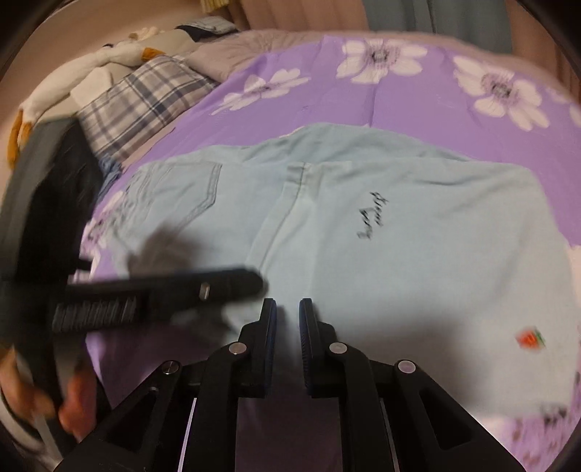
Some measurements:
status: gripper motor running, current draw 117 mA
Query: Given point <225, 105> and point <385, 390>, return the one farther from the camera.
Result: point <225, 105>
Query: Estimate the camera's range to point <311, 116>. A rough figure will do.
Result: 11 inches
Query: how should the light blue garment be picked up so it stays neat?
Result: pinch it gently by an edge and lift slowly so the folds don't come undone.
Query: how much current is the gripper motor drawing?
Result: the gripper motor is drawing 117 mA.
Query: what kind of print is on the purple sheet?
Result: it has big white flowers printed on it.
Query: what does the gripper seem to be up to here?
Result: folding clothes on a bed
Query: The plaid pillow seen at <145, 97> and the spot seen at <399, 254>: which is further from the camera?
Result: the plaid pillow
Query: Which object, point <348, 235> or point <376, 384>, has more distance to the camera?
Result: point <348, 235>
